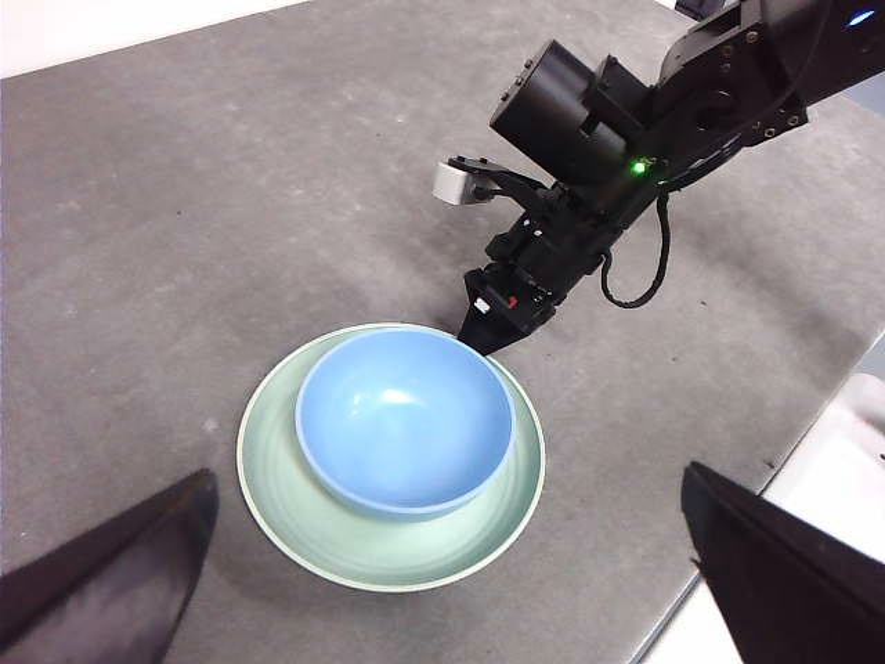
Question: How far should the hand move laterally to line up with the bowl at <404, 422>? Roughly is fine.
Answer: That's 4 cm left.

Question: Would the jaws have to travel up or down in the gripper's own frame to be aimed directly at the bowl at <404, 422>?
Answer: Go down.

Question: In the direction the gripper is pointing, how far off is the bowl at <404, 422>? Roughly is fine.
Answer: The bowl at <404, 422>: 29 cm.

